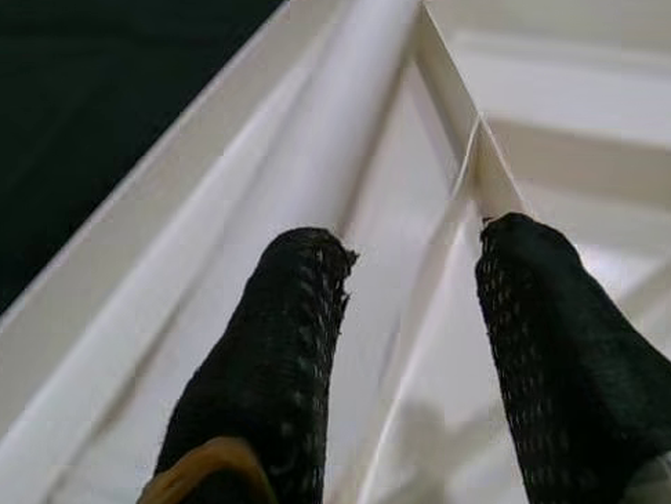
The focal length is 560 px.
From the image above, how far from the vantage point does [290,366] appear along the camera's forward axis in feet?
0.215

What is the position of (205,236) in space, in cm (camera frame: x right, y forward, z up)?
(-5.1, 22.3, 0.6)

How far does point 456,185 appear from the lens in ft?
0.686

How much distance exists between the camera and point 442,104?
0.803 ft

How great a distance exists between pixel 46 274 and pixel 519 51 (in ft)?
0.731

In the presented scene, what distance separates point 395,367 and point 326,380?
108 mm

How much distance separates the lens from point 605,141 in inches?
7.49

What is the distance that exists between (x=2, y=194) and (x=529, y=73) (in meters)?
0.249

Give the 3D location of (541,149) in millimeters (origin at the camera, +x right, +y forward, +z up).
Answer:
(77, 202, 38)

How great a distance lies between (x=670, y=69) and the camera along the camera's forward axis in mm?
235

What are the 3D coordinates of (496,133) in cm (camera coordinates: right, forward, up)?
(6.2, 20.8, 4.6)

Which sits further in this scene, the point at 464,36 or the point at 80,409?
the point at 464,36

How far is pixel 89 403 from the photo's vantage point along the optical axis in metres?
0.189

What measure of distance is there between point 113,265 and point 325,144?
9.5 centimetres

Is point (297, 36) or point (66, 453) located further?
point (297, 36)

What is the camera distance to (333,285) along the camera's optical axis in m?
0.088

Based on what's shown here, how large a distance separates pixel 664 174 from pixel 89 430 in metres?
0.209

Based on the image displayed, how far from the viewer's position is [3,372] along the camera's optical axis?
0.186 m

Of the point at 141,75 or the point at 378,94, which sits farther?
the point at 141,75

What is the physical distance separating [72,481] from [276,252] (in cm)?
12.9

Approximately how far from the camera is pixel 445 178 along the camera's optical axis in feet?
0.732
